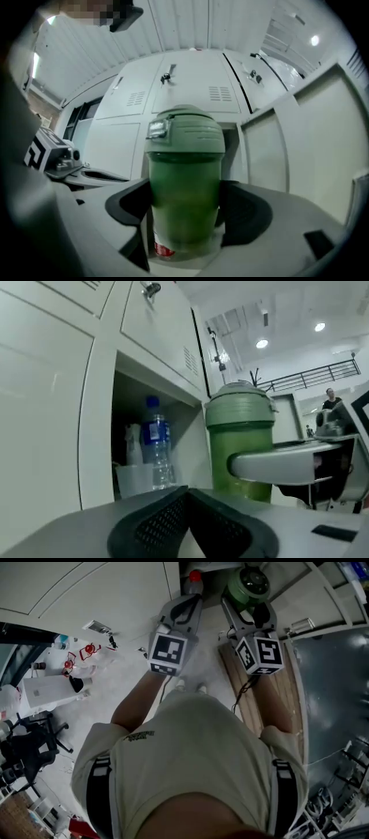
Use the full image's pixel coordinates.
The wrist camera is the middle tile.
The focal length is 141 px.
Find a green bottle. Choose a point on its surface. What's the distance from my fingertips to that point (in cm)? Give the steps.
Where the fingertips would meet: at (200, 481), depth ≈ 11.0 cm
Green bottle: at (239, 441), depth ≈ 13.9 cm
Forward = object depth - fingertip depth = 13.9 - 11.0 = 2.9 cm
Right of the fingertips ≈ 4.3 cm
Down from the fingertips ≈ -2.7 cm
Distance = √(forward² + right² + down²) = √(2.9² + 4.3² + (-2.7)²) = 5.8 cm
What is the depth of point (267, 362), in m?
5.20
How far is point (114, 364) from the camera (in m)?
0.14
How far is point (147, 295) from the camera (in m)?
0.22
